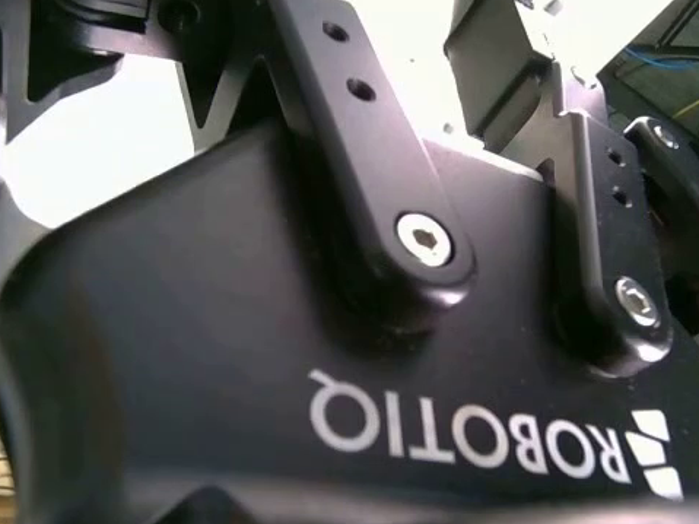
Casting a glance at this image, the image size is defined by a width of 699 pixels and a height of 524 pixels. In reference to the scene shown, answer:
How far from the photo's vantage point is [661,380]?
0.293 ft

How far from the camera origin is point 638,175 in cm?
11.2

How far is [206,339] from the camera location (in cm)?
6.3

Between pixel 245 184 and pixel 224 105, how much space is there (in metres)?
0.038

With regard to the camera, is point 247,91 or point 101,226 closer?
point 101,226

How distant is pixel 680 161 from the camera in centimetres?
13.2

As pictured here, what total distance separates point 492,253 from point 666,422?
37 millimetres

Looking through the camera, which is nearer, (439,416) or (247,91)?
(439,416)

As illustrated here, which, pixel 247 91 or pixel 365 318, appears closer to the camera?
pixel 365 318

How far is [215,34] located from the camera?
0.118 m

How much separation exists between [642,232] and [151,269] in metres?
0.081

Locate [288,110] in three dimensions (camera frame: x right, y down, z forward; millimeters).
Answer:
(-9, -22, 87)

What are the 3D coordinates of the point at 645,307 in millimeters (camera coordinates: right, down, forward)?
(46, 7, 86)

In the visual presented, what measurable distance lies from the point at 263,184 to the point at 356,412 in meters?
0.033

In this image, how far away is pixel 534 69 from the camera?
14.3 centimetres

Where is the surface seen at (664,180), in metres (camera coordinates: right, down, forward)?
(0.073, -0.019, 0.130)

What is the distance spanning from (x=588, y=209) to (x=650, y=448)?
0.132ft

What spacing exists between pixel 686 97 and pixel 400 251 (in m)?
1.555

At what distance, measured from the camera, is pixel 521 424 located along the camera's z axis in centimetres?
7.3

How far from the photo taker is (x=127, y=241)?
6.6 centimetres

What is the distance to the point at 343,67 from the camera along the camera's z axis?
0.291 ft
